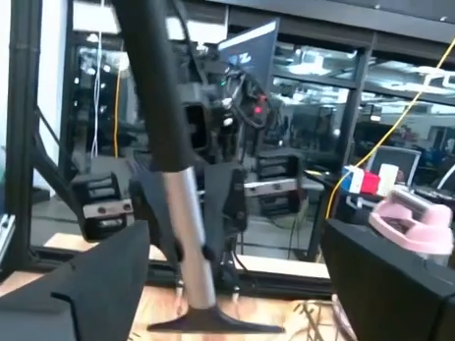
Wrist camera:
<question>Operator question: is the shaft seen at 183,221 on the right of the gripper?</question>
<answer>No.</answer>
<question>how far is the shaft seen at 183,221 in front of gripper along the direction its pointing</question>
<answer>Approximately 2.1 inches.</answer>
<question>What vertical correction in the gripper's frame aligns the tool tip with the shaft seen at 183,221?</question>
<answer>1.0 inches down.</answer>
